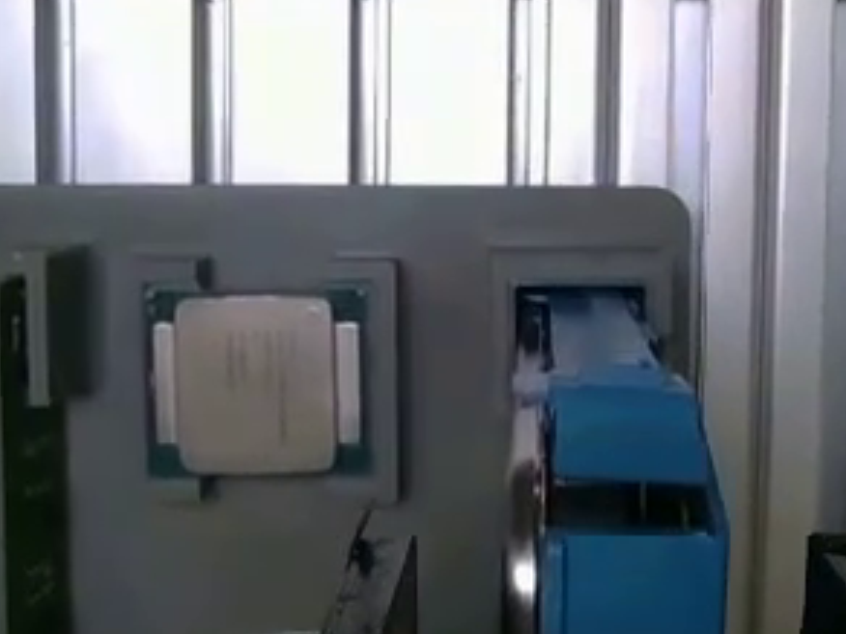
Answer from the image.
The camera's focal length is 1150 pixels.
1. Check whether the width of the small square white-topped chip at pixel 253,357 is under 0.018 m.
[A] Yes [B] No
B
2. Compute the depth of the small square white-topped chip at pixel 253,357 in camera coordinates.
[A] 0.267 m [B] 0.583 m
A
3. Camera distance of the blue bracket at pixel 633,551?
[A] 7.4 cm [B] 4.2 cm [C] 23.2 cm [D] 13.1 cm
D
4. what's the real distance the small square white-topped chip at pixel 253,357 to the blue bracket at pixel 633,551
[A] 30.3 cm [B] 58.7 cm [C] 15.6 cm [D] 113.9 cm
C
